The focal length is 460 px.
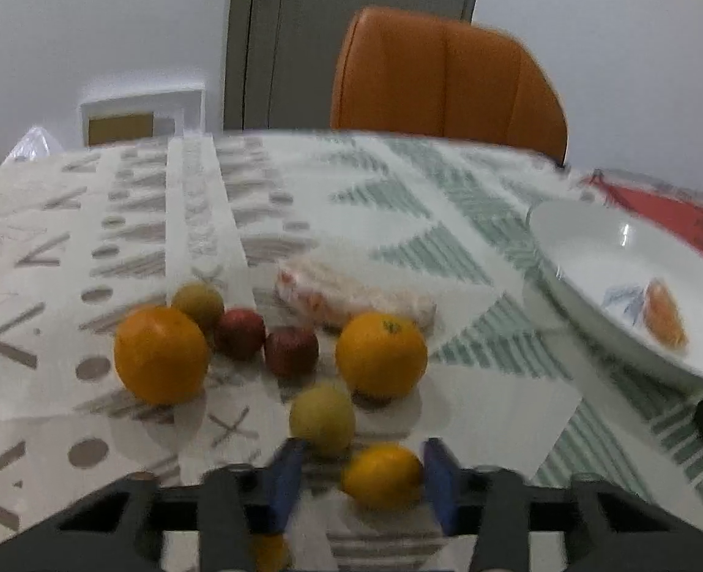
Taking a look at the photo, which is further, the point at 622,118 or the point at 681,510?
the point at 622,118

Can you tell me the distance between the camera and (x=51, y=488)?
0.135m

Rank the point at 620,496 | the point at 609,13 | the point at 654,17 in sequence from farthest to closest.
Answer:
1. the point at 609,13
2. the point at 654,17
3. the point at 620,496

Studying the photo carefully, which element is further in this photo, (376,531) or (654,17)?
(654,17)

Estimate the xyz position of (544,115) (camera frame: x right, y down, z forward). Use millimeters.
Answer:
(357, -330, 762)

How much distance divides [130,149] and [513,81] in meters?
0.678

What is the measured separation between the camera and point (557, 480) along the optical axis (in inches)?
6.54

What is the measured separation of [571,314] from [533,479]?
0.109 m

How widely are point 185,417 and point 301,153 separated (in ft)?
0.998

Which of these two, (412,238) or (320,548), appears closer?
(320,548)

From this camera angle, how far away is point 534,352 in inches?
9.07

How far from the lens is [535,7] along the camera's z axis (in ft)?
3.812

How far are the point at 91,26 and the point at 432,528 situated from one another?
1.702 m

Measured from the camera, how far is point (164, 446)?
16.1 centimetres

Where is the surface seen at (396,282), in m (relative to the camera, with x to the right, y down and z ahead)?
(0.026, -0.002, 0.264)

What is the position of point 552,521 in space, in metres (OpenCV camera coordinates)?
(0.045, 0.051, 0.084)

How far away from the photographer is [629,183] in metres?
0.590

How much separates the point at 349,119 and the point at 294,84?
1.041 metres

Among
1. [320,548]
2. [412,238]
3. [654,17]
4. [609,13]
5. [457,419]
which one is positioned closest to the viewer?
[320,548]

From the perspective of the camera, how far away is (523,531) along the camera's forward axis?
0.223 ft

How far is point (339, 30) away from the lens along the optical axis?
56.96 inches

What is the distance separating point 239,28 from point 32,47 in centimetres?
75.2

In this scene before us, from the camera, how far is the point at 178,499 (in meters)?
0.084
